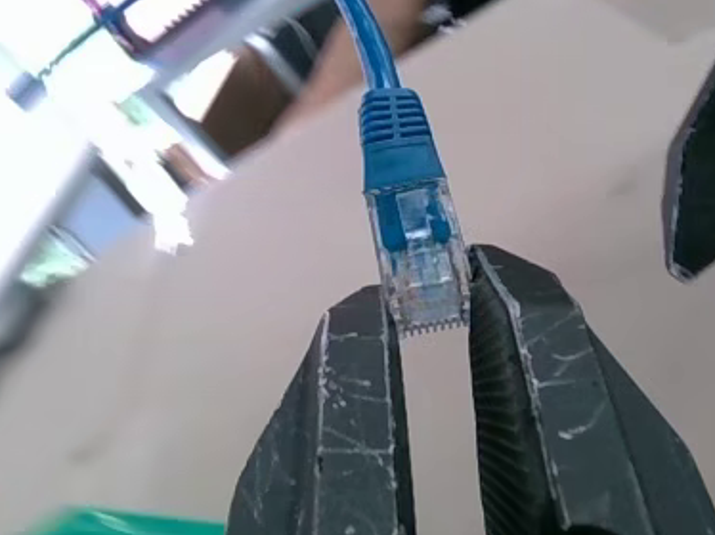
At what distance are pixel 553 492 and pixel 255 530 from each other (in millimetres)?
24

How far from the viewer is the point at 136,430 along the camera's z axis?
1.322 ft

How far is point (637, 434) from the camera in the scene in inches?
2.54

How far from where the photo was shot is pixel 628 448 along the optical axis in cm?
6.3

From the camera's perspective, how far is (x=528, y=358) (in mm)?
71

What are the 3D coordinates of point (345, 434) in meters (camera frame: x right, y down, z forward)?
(-0.001, 0.014, 0.066)

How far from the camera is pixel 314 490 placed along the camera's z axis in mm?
62

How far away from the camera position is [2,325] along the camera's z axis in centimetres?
66.7

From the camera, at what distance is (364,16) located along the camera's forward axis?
0.133 metres

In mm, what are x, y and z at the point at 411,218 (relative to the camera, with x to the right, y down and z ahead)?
(7, -7, 100)

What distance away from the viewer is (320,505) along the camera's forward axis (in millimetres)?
61

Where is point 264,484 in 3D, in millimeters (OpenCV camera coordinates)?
(-8, 19, 65)

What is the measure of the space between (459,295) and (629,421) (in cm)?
3.3

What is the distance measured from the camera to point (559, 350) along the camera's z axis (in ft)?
0.235

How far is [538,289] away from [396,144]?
3.4 centimetres
